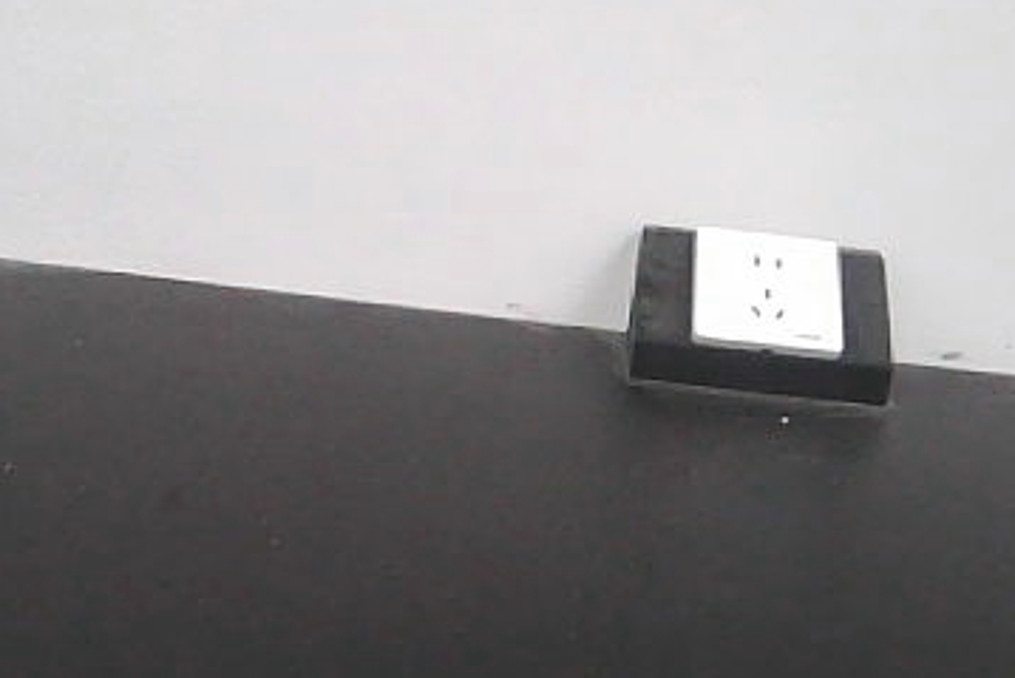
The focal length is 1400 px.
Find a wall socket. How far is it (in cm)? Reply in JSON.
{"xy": [764, 287], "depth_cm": 79.6}
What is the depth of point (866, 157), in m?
0.818
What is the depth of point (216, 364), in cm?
71.0
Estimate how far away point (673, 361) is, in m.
0.773
